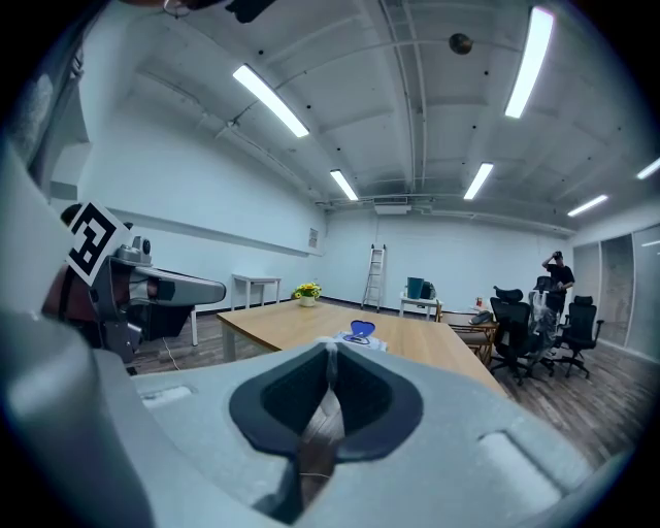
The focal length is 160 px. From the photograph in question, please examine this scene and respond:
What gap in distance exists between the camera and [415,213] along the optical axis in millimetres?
3951

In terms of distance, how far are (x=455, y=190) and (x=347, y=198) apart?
2.99 m

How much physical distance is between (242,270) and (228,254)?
1.410 ft

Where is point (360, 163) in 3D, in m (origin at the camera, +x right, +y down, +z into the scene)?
(0.601, -2.215, 2.987)

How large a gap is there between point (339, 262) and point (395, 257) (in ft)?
5.45

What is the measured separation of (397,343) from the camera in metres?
0.60

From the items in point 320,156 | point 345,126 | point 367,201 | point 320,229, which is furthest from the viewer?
point 320,229

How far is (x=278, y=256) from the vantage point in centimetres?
346.5

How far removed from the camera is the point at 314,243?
453.7 centimetres

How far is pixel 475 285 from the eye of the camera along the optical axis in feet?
10.11

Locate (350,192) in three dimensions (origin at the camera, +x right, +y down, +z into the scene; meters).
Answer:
(0.380, -1.599, 3.192)

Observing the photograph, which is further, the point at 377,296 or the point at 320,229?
the point at 320,229

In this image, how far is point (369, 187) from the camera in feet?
12.72

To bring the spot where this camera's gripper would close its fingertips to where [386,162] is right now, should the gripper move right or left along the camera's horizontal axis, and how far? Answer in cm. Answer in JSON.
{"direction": "right", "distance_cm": 114.3}

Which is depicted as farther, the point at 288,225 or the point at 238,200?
the point at 288,225

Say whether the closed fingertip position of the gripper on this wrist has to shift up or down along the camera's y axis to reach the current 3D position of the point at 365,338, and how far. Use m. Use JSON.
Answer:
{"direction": "down", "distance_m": 0.238}

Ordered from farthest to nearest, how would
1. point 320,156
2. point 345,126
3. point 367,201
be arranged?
point 367,201
point 320,156
point 345,126

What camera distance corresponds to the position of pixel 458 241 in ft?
11.09

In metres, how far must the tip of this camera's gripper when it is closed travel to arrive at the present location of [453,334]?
0.96

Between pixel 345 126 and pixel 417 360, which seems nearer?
pixel 417 360

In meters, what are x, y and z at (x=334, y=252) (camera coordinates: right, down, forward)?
(0.062, -0.422, 4.886)

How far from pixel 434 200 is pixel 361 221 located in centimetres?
216.4

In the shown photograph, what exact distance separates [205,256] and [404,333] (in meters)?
2.77

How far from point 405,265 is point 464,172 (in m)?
2.75

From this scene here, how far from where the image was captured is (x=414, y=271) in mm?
3838

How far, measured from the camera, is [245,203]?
2505mm

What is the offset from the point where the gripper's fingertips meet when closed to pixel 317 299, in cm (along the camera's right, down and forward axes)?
(-46.9, 99.1, 455.3)
